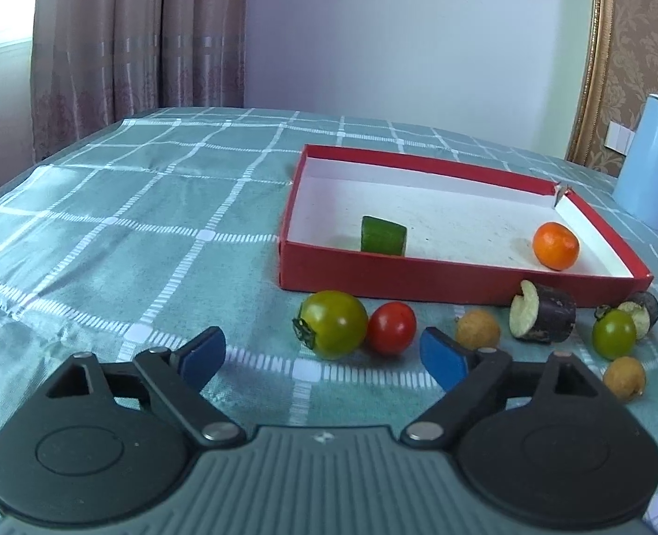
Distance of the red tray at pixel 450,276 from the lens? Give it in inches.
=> 7.7 inches
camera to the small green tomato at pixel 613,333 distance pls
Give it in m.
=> 0.166 metres
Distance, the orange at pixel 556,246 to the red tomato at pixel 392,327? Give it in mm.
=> 182 millimetres
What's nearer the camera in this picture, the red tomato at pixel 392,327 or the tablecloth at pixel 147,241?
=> the red tomato
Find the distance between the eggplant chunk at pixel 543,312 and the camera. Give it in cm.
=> 17.3 centimetres
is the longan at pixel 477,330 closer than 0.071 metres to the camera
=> no
